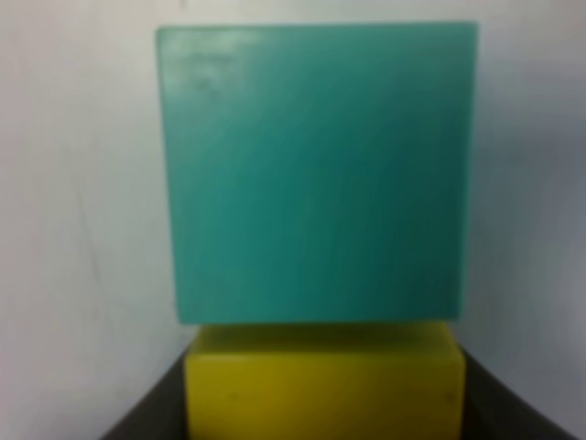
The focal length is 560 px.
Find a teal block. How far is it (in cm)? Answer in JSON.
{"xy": [316, 139], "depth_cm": 8.1}
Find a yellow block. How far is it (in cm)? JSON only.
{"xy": [364, 380], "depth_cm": 9.2}
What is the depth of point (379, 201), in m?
0.084
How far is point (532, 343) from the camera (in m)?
0.118
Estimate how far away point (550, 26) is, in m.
0.104
